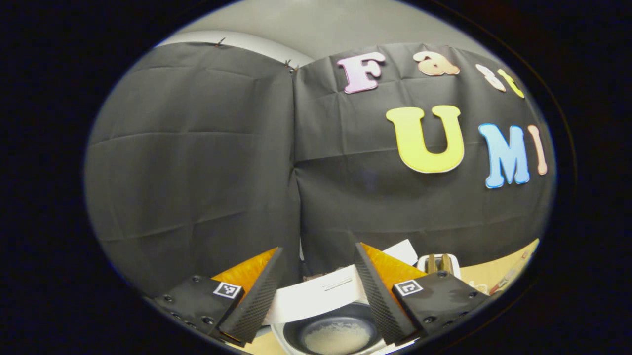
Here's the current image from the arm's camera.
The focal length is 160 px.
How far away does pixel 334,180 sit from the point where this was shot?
70.3 centimeters
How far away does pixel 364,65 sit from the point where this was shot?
58.8 centimeters
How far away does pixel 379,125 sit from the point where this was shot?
58.6 centimeters
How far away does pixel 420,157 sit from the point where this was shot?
49.0 centimeters
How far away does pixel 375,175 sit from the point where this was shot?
60.1 centimeters
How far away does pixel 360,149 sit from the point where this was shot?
63.7 centimeters
